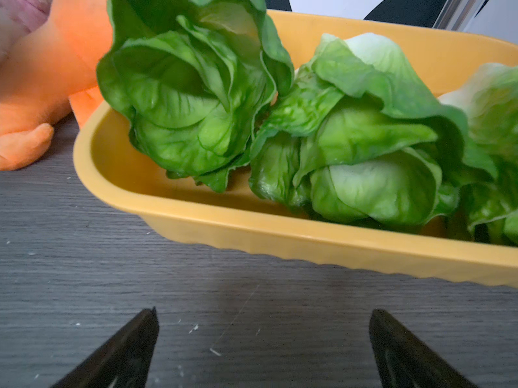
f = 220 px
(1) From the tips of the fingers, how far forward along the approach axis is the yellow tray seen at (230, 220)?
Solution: 19 millimetres
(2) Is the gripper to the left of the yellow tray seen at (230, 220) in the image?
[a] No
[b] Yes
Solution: a
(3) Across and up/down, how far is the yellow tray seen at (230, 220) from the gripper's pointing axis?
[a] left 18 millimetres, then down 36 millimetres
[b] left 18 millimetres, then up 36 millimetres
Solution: b
